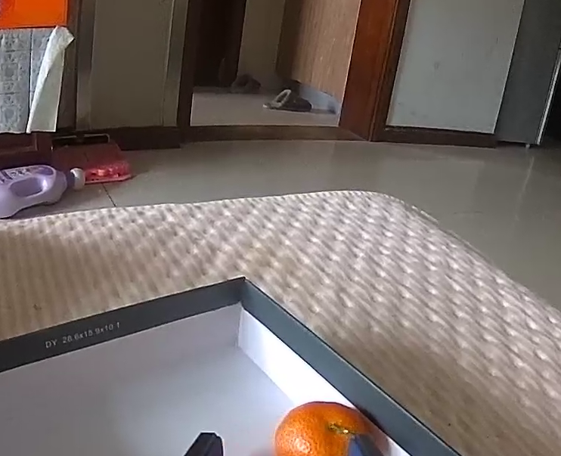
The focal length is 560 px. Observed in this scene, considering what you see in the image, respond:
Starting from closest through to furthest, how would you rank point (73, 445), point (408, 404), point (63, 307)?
point (73, 445)
point (408, 404)
point (63, 307)

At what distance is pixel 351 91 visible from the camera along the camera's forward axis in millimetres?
2800

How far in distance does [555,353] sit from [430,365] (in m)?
0.10

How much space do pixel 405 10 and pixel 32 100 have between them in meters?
1.73

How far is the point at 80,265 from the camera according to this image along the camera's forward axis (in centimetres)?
37.3

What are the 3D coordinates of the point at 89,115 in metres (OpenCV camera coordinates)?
(-0.704, -0.435, 1.998)

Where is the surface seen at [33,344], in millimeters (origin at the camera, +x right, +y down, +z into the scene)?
(-111, 49, 232)

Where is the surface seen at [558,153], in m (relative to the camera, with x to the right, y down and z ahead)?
(1.874, -0.565, 3.504)

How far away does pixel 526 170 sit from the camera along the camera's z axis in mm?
2897

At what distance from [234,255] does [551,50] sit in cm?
337.5

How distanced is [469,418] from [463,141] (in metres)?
2.97

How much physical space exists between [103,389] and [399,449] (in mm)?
140

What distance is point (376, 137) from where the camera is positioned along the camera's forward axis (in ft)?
9.04

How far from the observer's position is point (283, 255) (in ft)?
1.40

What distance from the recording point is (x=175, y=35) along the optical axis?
2.03 metres

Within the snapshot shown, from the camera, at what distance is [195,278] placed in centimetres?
37.6

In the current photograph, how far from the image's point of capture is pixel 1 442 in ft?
0.70

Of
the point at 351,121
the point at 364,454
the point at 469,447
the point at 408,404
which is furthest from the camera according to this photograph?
the point at 351,121

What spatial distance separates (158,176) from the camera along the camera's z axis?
1.94 meters

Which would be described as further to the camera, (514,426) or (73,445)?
(514,426)

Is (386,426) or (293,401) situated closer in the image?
(386,426)

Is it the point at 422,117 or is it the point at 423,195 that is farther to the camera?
the point at 422,117

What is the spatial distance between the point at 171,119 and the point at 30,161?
0.71 m
